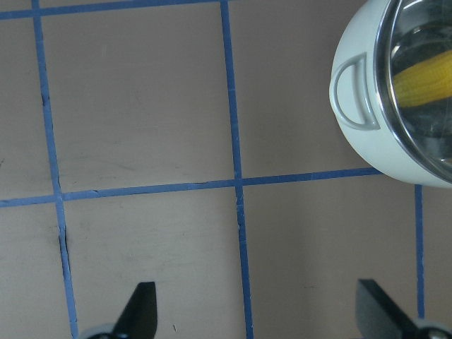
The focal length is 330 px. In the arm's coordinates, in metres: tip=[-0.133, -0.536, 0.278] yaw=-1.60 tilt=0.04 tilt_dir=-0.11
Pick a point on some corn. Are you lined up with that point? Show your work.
Corn: pixel (422, 84)
Spot straight below the gripper: (236, 199)
Error right in the image ≈ 0.193 m
Error up in the image ≈ 0.134 m
Image right, in the arm's axes = (cos(yaw), sin(yaw)) = (cos(-1.60), sin(-1.60)) = (-0.029, -1.000)
Image up, in the arm's axes = (-sin(yaw), cos(yaw)) = (1.000, -0.029)
Move = error right × image right + error up × image up = 0.193 × (-0.029, -1.000) + 0.134 × (1.000, -0.029) = (0.128, -0.197) m
New position = tip + move = (-0.133, -0.536) + (0.128, -0.197) = (-0.005, -0.733) m
Distance to move = √(0.128² + (-0.197)²) = 0.235 m
Lined up (within 0.02 m)? 0.235 ≥ 0.02, so no
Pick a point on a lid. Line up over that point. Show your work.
Lid: pixel (422, 104)
Spot straight below the gripper: (236, 199)
Error right in the image ≈ 0.203 m
Error up in the image ≈ 0.115 m
Image right, in the arm's axes = (cos(yaw), sin(yaw)) = (cos(-1.60), sin(-1.60)) = (-0.029, -1.000)
Image up, in the arm's axes = (-sin(yaw), cos(yaw)) = (1.000, -0.029)
Move = error right × image right + error up × image up = 0.203 × (-0.029, -1.000) + 0.115 × (1.000, -0.029) = (0.109, -0.206) m
New position = tip + move = (-0.133, -0.536) + (0.109, -0.206) = (-0.024, -0.742) m
Distance to move = √(0.109² + (-0.206)²) = 0.233 m
Lined up before the move (within 0.02 m)? 0.233 ≥ 0.02, so no
